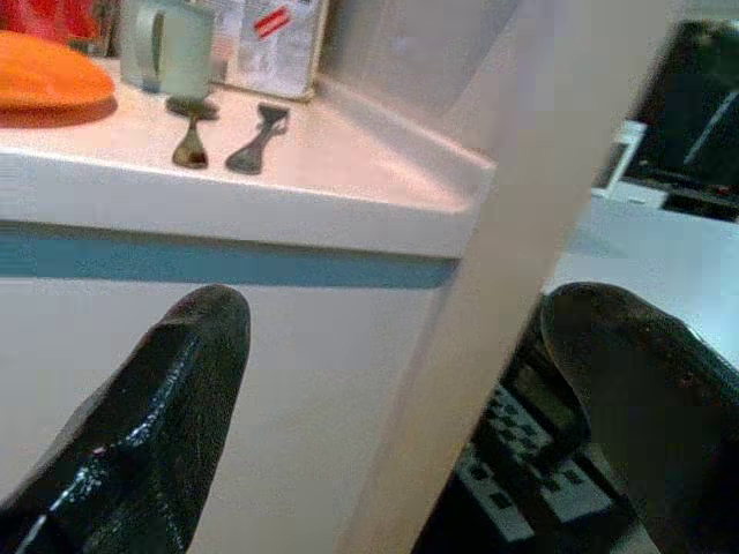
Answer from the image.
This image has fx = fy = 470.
> If I'm looking through this camera, how far away is the spoon at (187, 135)?
[1] 0.677 meters
[2] 1.432 meters
[3] 0.151 meters
[4] 0.320 meters
[4] 0.320 meters
> Could you figure out which of the spot at pixel (97, 159) and the spot at pixel (319, 299) is farther away?
[1] the spot at pixel (319, 299)
[2] the spot at pixel (97, 159)
[1] the spot at pixel (319, 299)
> At what distance from the camera does the spot at pixel (193, 237) appear?
[1] 0.145 meters
[2] 0.075 meters
[3] 0.279 meters
[4] 0.536 meters
[3] 0.279 meters
> Estimate depth: the spot at pixel (342, 218).
[1] 0.554 meters
[2] 0.299 meters
[2] 0.299 meters
> What's the z-distance of the spot at pixel (370, 302) from the camera?
[1] 0.358 meters
[2] 0.221 meters
[1] 0.358 meters
> What's the range from the camera to the spot at pixel (625, 67)?
[1] 1.682 meters
[2] 0.552 meters
[3] 0.316 meters
[4] 0.964 meters
[3] 0.316 meters
> From the viewpoint of this shot, is the spot at pixel (311, 530) under 0.3 meters away?
[1] Yes
[2] No
[2] No
> How distant is the spoon at (187, 135) from the spot at pixel (97, 159)?
[1] 0.094 meters
[2] 0.195 meters
[1] 0.094 meters
